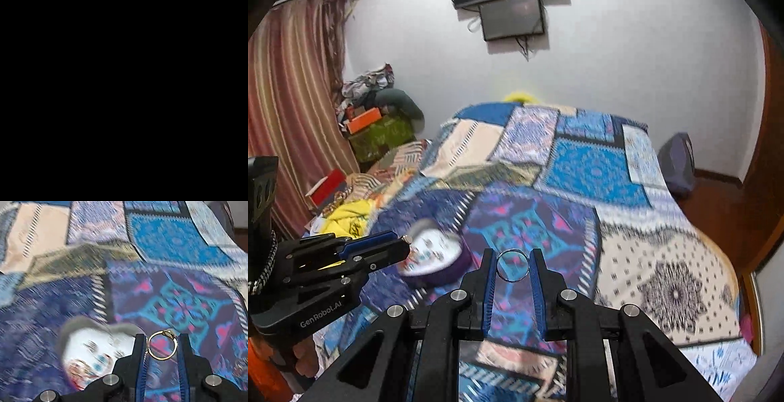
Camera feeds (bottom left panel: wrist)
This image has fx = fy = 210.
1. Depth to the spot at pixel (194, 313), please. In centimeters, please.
about 26.4 centimeters
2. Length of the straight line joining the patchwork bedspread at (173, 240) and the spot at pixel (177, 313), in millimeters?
about 342 millimeters
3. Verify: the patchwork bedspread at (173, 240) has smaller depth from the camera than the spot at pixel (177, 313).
no
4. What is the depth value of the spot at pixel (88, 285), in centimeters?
about 28.9 centimeters
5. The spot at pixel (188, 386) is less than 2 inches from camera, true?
no
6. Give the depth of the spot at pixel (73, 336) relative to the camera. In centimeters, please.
about 22.8 centimeters
